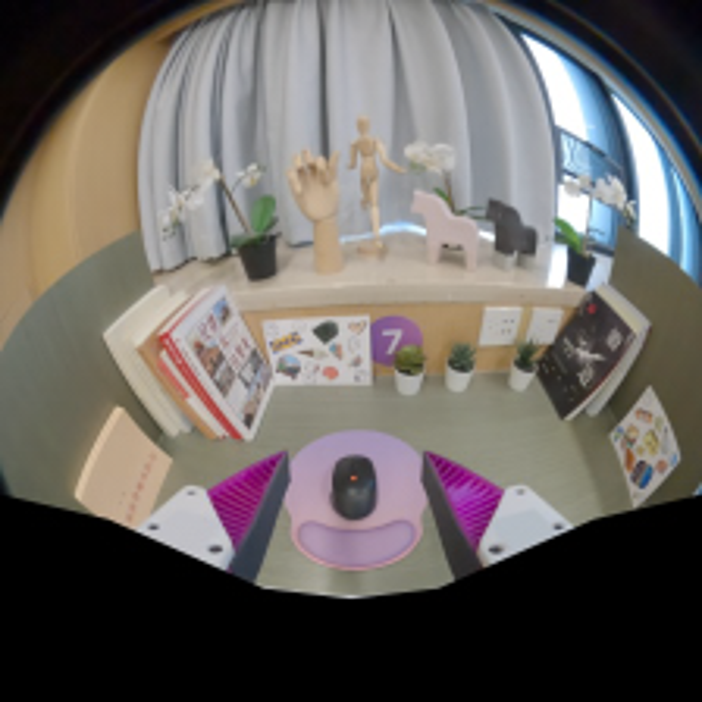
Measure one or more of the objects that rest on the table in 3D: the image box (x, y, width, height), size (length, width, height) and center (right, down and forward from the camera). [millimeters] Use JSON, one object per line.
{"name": "small potted succulent", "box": [395, 345, 31, 50], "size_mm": [54, 38, 93], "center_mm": [114, 44, 528]}

